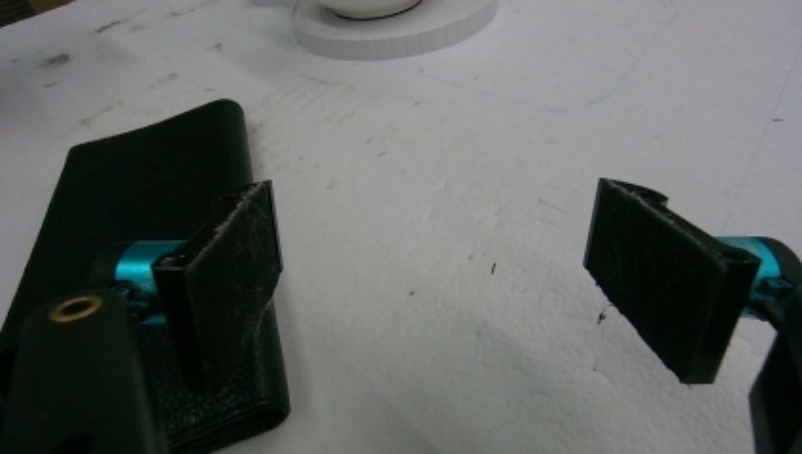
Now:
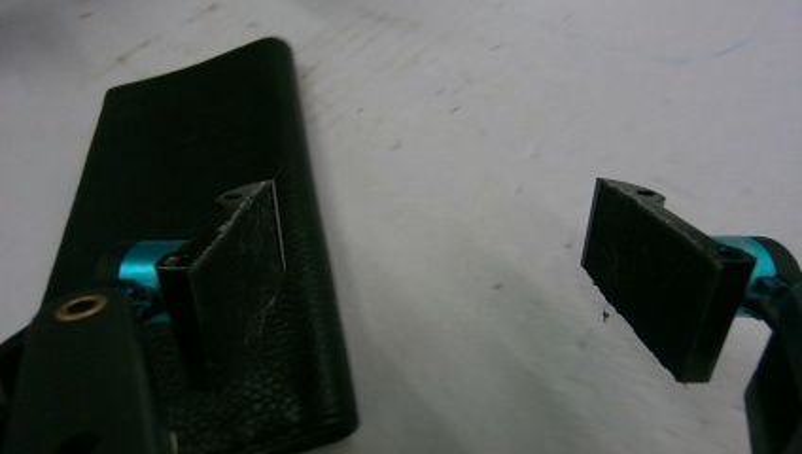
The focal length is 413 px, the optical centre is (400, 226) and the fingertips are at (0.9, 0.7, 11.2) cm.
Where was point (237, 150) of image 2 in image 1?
[190, 193]
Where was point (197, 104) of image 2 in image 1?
[155, 157]
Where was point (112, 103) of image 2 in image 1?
[74, 158]
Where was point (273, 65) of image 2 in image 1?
[225, 122]
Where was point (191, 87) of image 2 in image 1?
[150, 143]
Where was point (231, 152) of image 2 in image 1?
[185, 195]
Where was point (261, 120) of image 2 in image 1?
[213, 167]
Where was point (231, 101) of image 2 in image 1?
[186, 152]
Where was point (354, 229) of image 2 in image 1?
[292, 255]
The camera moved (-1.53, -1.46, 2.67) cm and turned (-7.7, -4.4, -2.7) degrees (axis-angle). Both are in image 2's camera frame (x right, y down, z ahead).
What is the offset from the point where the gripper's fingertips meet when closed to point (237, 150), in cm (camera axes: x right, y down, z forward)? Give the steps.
Same point in image 1: (190, 193)
Lens distortion: small
Without the rotation = (190, 193) rotated by (7.7, 4.4, 2.7) degrees = (228, 129)
Shift in y = 129 - 150 = -21 px
Pixels from centre = 129 - 226 = -97 px
Depth = (focal length × move down - pixels from centre × move ahead) / shift = (413 × (-1.46) - (-97) × 2.67) / (-21) = (-602.98 - (-258.99)) / (-21) = -343.99 / (-21) = 16.4 cm
Right of the camera = (x - centre x) × depth / focal length = (237 - 400) × 16.4 / 413 = -6.5 cm
Down from the camera = (y - centre y) × depth / focal length = (150 - 226) × 16.4 / 413 = -3.0 cm
Offset = (right, down, depth) - fingertips = (-6.5, -3.0, 16.4) - (0.9, 0.7, 11.2) = (-7.4, -3.7, 5.2) cm
Between the fingers? no
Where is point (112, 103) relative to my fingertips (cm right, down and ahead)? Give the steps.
Same point in image 1: (74, 158)
Lens distortion: small
Without the rotation = (74, 158) rotated by (7.7, 4.4, 2.7) degrees = (118, 90)
Shift in y = 90 - 103 = -13 px
Pixels from centre = 90 - 226 = -136 px
Depth = (focal length × move down - pixels from centre × move ahead) / shift = (413 × (-1.46) - (-136) × 2.67) / (-13) = (-602.98 - (-363.12)) / (-13) = -239.86 / (-13) = 18.5 cm
Right of the camera ≈ -13.1 cm
Down from the camera ≈ -5.6 cm
Offset = (right, down, depth) - fingertips = (-13.1, -5.6, 18.5) - (0.9, 0.7, 11.2) = (-14.0, -6.3, 7.3) cm
Between the fingers? no
